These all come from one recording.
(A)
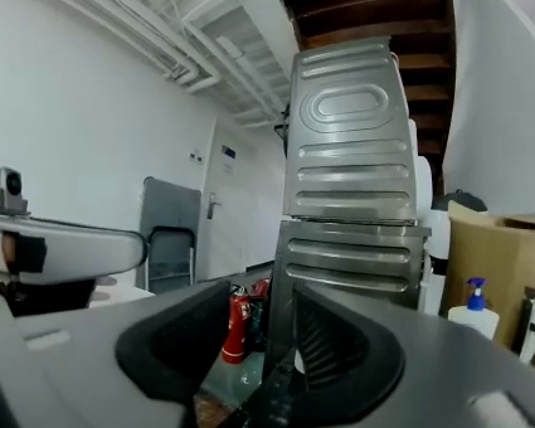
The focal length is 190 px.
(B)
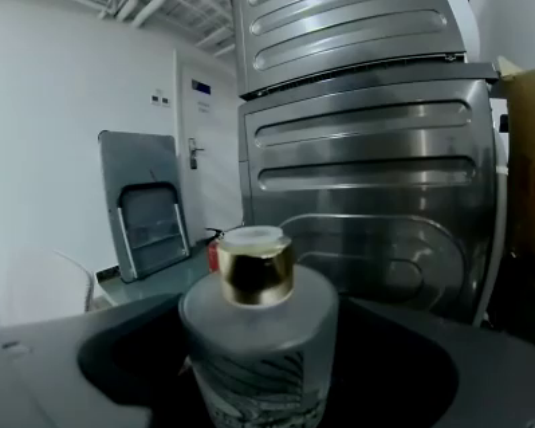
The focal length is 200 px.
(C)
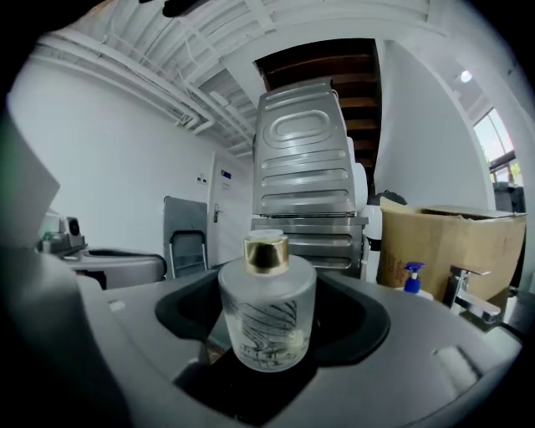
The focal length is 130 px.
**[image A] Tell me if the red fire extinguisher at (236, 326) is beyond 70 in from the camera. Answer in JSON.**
{"answer": false}

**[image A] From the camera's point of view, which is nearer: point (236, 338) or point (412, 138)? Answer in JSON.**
{"answer": "point (412, 138)"}

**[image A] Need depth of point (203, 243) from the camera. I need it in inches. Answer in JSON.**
{"answer_in": 88.7}

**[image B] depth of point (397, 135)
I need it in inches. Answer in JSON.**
{"answer_in": 11.5}

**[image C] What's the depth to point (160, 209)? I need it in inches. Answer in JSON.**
{"answer_in": 51.5}

